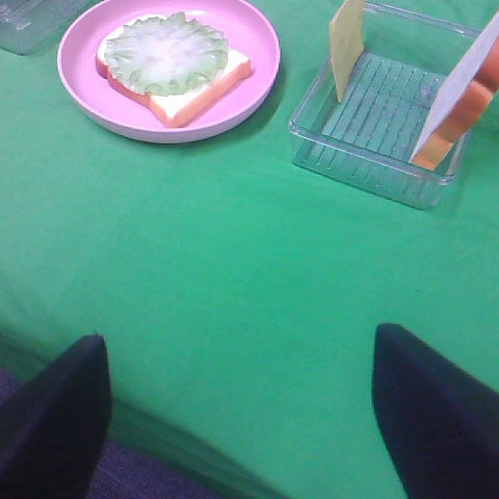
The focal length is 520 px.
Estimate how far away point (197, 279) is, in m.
0.389
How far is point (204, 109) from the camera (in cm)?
47.9
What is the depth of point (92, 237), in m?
0.408
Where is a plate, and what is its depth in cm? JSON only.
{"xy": [248, 31], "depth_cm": 52.8}
